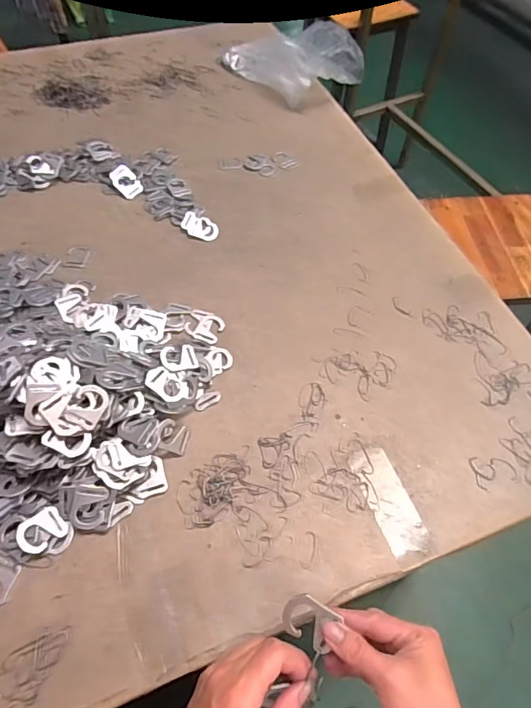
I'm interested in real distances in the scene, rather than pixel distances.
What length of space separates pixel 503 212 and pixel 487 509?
76.3 centimetres

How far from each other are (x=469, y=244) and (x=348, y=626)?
0.84 meters

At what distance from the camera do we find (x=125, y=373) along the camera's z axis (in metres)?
0.53

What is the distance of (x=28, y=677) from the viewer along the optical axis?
42.8cm

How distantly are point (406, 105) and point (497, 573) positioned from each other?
1630mm

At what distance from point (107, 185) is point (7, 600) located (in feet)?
2.04

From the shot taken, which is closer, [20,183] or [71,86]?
[20,183]

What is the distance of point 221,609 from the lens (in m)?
0.47

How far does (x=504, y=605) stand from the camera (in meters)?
1.17

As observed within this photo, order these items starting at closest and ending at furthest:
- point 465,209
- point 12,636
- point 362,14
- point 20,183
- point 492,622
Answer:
point 12,636 < point 20,183 < point 465,209 < point 492,622 < point 362,14

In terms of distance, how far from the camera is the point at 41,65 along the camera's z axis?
98.3 centimetres

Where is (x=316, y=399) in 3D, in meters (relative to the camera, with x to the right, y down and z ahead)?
(0.065, 0.057, 0.589)

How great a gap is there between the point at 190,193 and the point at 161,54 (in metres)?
0.47

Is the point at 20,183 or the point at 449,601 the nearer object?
the point at 20,183

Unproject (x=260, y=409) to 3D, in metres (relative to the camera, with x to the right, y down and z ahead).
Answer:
(-0.006, 0.069, 0.581)

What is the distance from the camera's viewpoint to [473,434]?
57.0cm

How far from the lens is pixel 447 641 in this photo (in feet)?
3.73

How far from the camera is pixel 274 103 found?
946mm

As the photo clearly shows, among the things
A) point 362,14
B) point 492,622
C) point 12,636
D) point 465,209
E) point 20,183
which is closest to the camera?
point 12,636

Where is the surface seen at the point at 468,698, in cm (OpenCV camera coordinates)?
(47.6, 80.8, 109.3)

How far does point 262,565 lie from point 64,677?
0.671ft

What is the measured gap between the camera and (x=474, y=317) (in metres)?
0.67

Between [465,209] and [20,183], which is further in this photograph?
[465,209]
